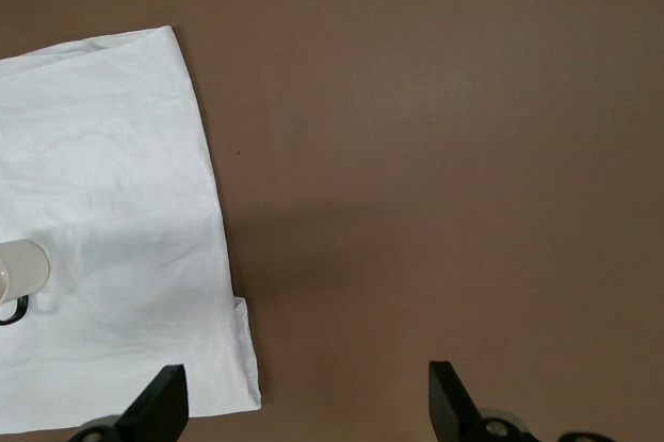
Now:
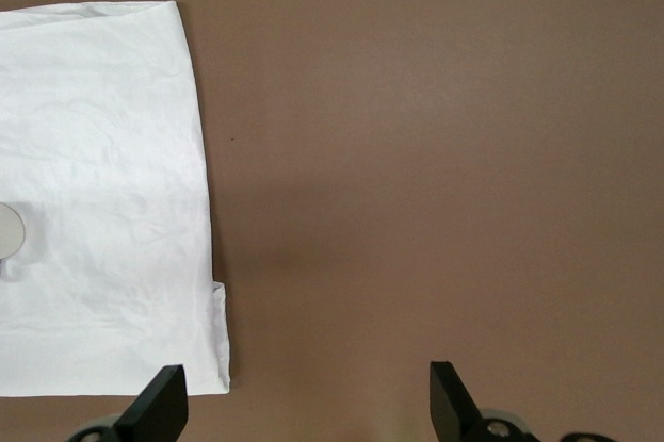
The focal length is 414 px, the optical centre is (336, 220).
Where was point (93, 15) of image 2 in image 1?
[94, 49]
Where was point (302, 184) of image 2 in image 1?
[312, 190]
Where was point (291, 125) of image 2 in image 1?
[295, 132]
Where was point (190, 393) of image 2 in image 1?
[222, 411]
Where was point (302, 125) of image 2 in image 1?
[305, 131]
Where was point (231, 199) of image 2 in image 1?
[244, 213]
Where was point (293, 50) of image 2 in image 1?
[289, 58]
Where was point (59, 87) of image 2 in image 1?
[69, 122]
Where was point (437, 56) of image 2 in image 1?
[433, 47]
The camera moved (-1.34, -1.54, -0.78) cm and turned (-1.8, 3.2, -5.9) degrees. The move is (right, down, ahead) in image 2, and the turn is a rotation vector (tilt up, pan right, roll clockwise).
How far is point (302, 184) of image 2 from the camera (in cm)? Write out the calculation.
Match in image 1: (312, 190)
Lens distortion: small
Corrected for the turn = (312, 190) rotated by (1.8, -3.2, 5.9) degrees = (293, 173)
Disparity in y = 173 − 184 = -11 px
Pixels from centre = 173 − 220 = -47 px
Depth = (focal length × move down − pixels from centre × move ahead) ÷ disparity = (414 × (-1.54) − (-47) × (-0.78)) ÷ (-11) = (-637.56 − 36.66) ÷ (-11) = -674.22 ÷ (-11) = 61.3 cm
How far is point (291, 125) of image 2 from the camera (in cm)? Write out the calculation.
Match in image 1: (295, 132)
Lens distortion: small
Corrected for the turn = (295, 132) rotated by (1.8, -3.2, 5.9) degrees = (281, 113)
Disparity in y = 113 − 125 = -12 px
Pixels from centre = 113 − 220 = -107 px
Depth = (focal length × move down − pixels from centre × move ahead) ÷ disparity = (414 × (-1.54) − (-107) × (-0.78)) ÷ (-12) = (-637.56 − 83.46) ÷ (-12) = -721.02 ÷ (-12) = 60.1 cm
